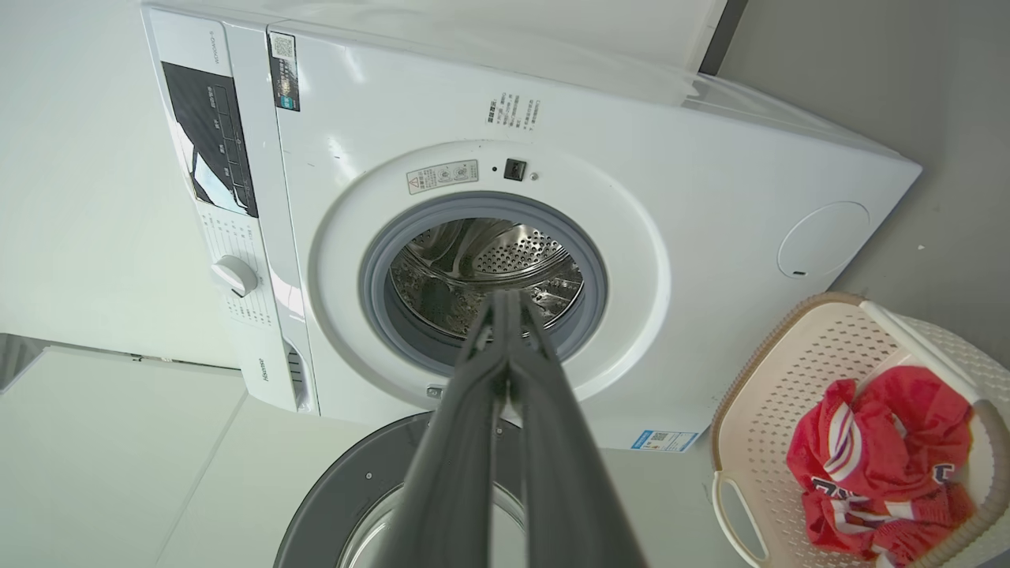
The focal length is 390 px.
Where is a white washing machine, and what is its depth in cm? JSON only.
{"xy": [436, 170], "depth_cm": 43.3}
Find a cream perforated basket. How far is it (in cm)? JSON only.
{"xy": [839, 340], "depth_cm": 44.6}
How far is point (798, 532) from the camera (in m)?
0.453
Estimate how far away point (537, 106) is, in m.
0.374
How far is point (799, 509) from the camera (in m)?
0.479
